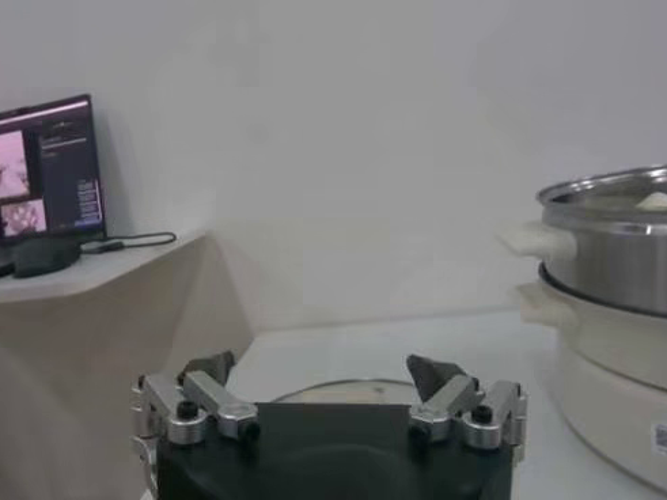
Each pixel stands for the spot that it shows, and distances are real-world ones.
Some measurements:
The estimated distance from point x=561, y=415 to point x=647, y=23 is 544 millimeters.
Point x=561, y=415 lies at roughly 464 millimeters from the camera.
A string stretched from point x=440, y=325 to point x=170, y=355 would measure 517 millimeters.
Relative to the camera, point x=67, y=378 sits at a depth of 909 millimeters.
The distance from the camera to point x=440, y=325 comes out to 709 millimeters.
